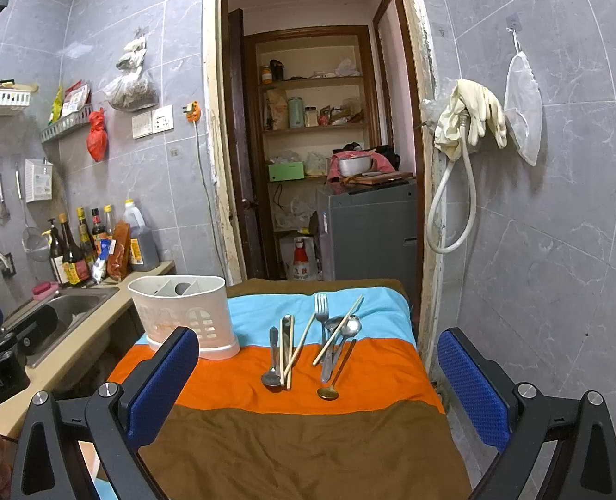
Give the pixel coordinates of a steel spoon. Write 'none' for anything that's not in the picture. x=272, y=379
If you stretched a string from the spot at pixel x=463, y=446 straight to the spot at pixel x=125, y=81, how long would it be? 1721 mm
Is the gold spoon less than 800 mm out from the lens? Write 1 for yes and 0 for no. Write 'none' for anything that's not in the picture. 1
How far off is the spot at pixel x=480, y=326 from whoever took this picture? 824 mm
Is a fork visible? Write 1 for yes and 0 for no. 1
